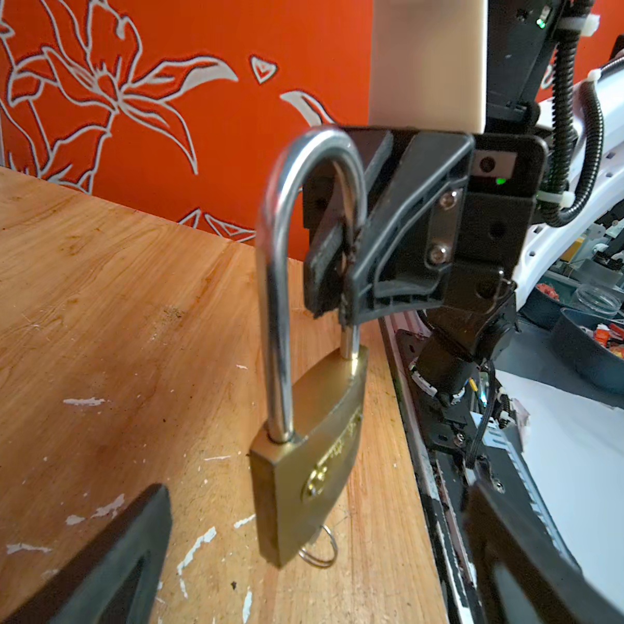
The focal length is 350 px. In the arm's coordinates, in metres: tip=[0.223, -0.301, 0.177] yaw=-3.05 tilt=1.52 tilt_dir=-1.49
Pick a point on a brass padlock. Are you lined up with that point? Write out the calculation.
Brass padlock: pixel (310, 464)
Spot straight below the gripper: (308, 511)
Gap right in the picture ≈ -0.002 m
Gap up in the picture ≈ 0.006 m
Picture right, in the arm's axes = (cos(yaw), sin(yaw)) = (cos(-3.05), sin(-3.05)) = (-0.996, -0.091)
Picture up, in the arm's axes = (-sin(yaw), cos(yaw)) = (0.091, -0.996)
Move = gap right × picture right + gap up × picture up = -0.002 × (-0.996, -0.091) + 0.006 × (0.091, -0.996) = (0.003, -0.006) m
Goal = tip + move = (0.223, -0.301) + (0.003, -0.006) = (0.226, -0.307) m
Distance to move = √(0.003² + (-0.006)²) = 0.007 m
Lined up (within 0.02 m)? 0.007 < 0.02, so yes
